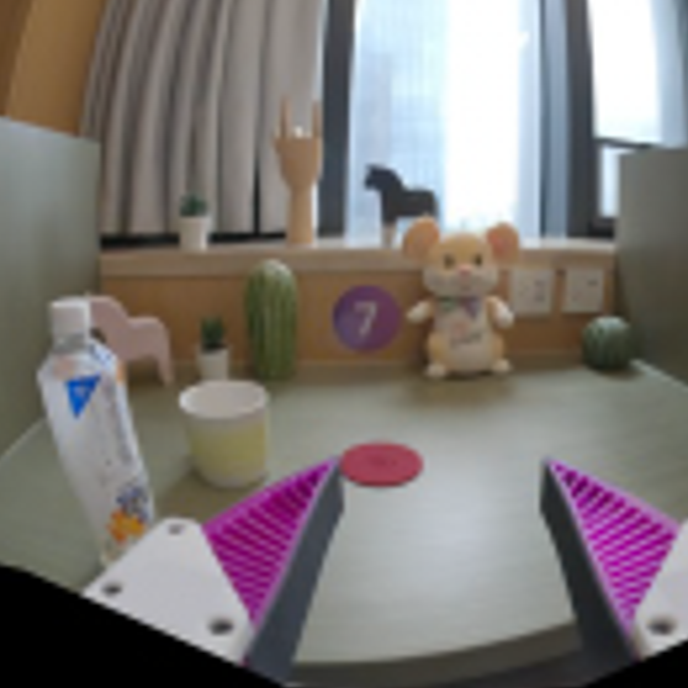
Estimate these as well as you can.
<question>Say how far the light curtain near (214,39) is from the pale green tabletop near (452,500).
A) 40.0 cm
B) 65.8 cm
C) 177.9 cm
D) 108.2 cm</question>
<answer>D)</answer>
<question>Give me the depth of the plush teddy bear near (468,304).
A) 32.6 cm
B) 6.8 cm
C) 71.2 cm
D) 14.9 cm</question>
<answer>C)</answer>
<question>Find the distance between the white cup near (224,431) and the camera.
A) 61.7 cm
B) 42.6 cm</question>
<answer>B)</answer>
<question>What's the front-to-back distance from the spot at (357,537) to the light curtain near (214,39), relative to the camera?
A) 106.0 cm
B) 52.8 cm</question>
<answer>B)</answer>
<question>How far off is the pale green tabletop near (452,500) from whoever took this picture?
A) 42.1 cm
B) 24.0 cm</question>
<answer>A)</answer>
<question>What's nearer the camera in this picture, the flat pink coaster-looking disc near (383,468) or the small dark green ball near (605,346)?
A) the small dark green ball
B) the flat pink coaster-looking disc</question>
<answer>B)</answer>
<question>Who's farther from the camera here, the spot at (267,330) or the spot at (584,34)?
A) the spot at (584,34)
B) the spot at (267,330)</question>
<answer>A)</answer>
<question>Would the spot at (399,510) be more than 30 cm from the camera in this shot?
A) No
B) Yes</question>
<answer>B)</answer>
